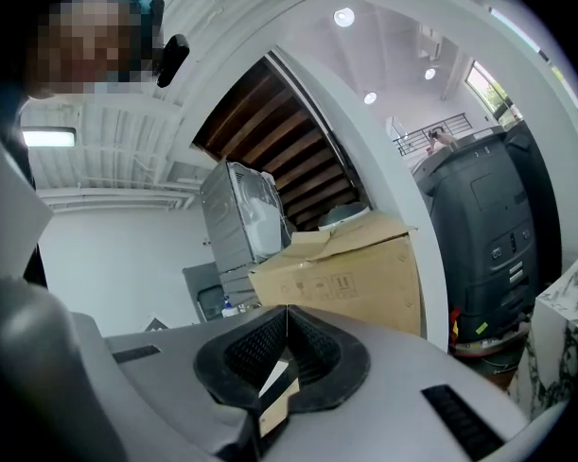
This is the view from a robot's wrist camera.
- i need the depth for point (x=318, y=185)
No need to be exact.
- 196 cm
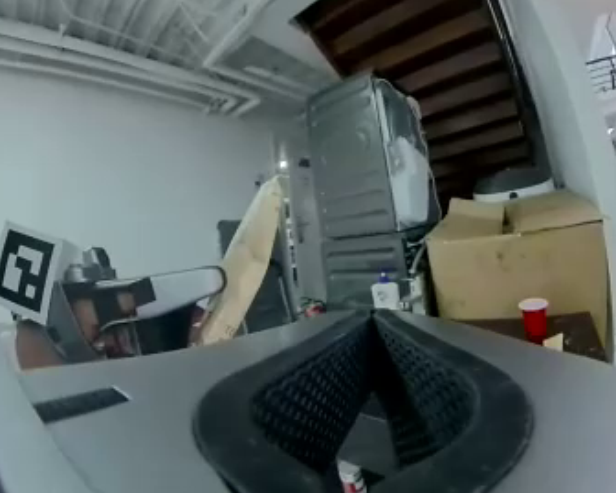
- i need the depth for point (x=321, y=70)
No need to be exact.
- 212 cm
